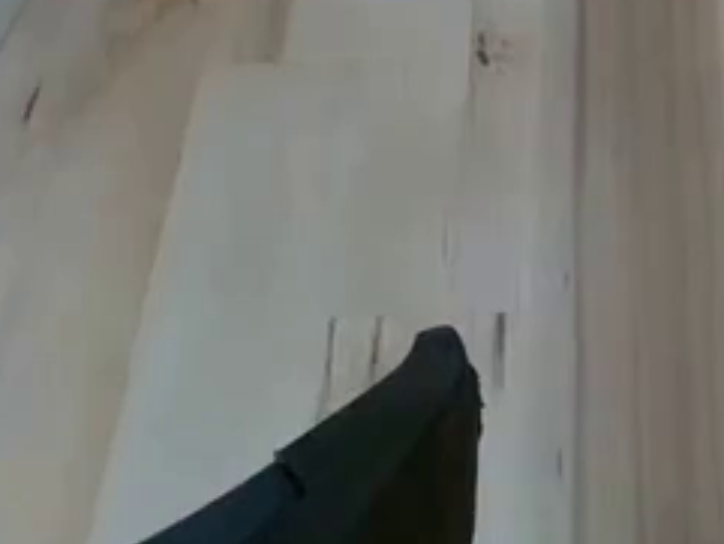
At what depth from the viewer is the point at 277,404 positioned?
0.212 meters

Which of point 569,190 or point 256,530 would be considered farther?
point 569,190

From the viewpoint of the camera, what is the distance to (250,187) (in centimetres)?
23.9

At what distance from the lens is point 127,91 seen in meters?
0.263

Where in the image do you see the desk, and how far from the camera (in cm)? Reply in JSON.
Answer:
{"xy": [500, 25], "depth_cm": 23.9}

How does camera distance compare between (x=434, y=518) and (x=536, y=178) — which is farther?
(x=536, y=178)

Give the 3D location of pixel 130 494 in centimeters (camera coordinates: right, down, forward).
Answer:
(-4.5, 4.4, 21.3)

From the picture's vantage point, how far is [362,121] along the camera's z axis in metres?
0.238

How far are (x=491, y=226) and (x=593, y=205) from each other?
2.3 centimetres

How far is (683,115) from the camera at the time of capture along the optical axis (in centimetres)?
21.2

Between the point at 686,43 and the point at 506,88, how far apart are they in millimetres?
45

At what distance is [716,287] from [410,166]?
3.00 inches

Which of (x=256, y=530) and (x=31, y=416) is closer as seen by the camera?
(x=256, y=530)

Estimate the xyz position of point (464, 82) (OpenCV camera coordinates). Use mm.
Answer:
(25, -46, 234)

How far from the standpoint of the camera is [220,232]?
0.773ft

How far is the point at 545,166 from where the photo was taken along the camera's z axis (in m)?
0.218

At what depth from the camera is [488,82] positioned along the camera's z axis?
232 mm

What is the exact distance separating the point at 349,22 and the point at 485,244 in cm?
7.6
